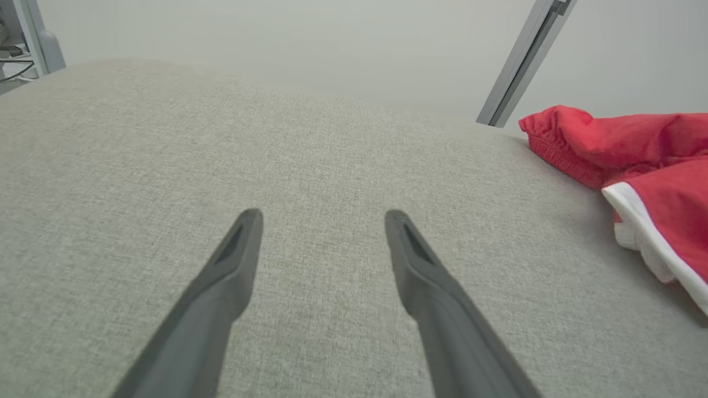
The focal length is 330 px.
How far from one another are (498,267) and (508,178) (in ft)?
0.381

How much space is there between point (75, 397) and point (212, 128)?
20.4 centimetres

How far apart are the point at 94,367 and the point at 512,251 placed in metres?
0.239

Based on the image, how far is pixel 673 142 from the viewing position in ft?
0.806

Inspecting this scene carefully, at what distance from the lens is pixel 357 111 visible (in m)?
0.355

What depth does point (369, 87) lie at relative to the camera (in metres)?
0.671

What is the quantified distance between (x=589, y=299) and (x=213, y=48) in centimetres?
72.5

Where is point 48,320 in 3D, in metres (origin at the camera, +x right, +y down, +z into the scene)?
(-0.140, 0.056, 0.135)

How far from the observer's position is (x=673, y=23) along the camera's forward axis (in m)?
0.549

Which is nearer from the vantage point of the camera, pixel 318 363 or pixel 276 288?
pixel 318 363

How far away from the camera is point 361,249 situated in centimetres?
19.9

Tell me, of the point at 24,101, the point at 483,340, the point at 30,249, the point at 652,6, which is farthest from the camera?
the point at 652,6

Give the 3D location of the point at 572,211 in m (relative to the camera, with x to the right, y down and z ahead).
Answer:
(0.179, 0.011, 0.274)

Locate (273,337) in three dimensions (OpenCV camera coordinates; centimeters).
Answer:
(-3.8, 6.6, 15.1)

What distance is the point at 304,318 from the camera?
0.527ft

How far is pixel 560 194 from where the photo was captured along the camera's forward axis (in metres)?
0.295

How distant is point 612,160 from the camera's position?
0.284 meters

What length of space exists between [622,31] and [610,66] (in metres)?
0.061

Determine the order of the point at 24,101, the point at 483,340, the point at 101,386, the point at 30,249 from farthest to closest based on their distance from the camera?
the point at 24,101
the point at 30,249
the point at 101,386
the point at 483,340

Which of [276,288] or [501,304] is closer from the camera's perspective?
[276,288]

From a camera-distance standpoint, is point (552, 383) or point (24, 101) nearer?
point (552, 383)

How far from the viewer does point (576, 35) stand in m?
0.581

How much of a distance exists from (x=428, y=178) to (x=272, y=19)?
516 mm
